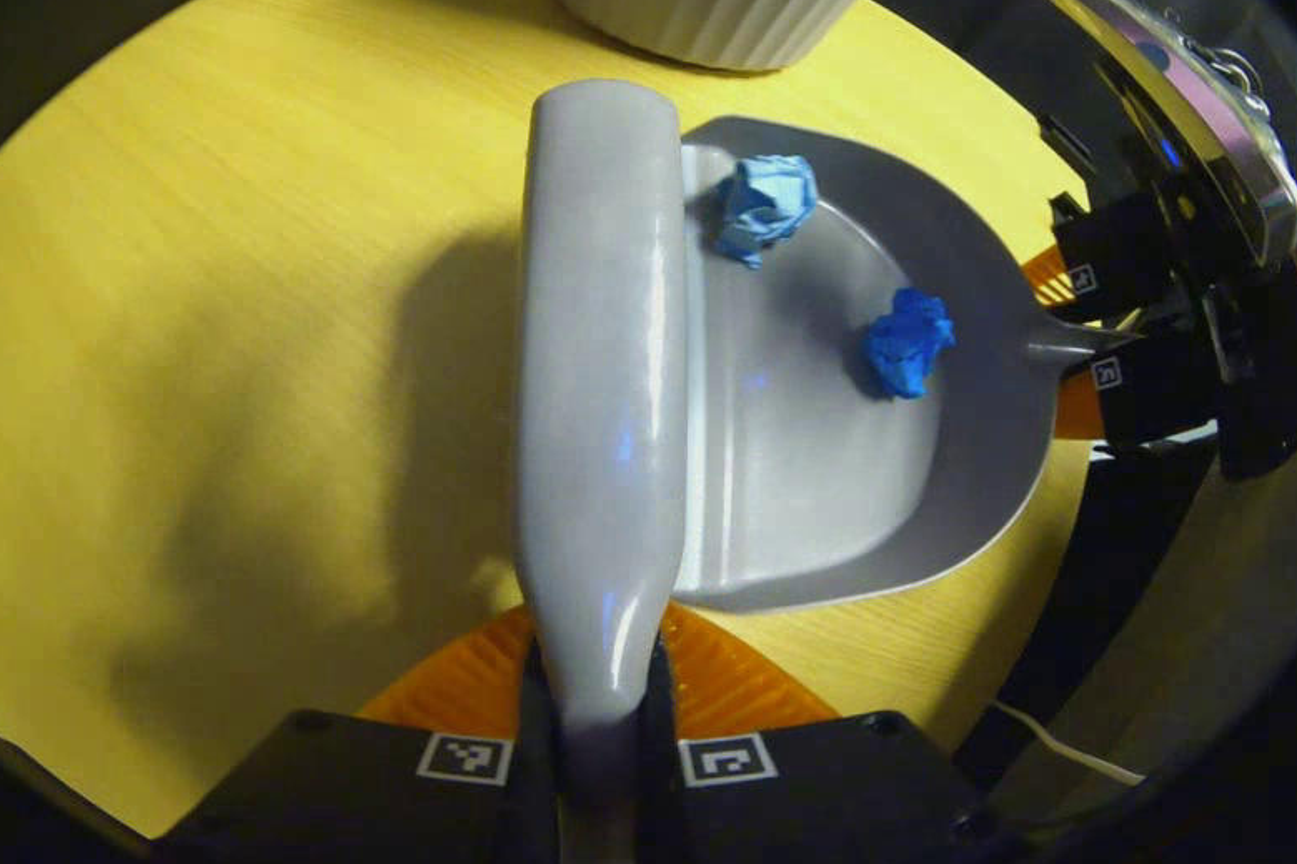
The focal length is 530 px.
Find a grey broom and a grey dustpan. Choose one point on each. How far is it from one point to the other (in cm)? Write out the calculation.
Grey broom: pixel (603, 370), depth ≈ 9.8 cm
Grey dustpan: pixel (819, 486), depth ≈ 19.9 cm
Gap in the image plane ≈ 10.5 cm
Depth gap = 19.9 − 9.8 = 10.1 cm
Total distance = √(gap in the image plane² + depth gap²) = √(10.5² + 10.1²) = 14.6 cm
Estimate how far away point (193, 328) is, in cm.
16.9
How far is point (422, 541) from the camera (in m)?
0.167
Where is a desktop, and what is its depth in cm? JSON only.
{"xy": [203, 287], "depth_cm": 17.4}
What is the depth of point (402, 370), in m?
0.183
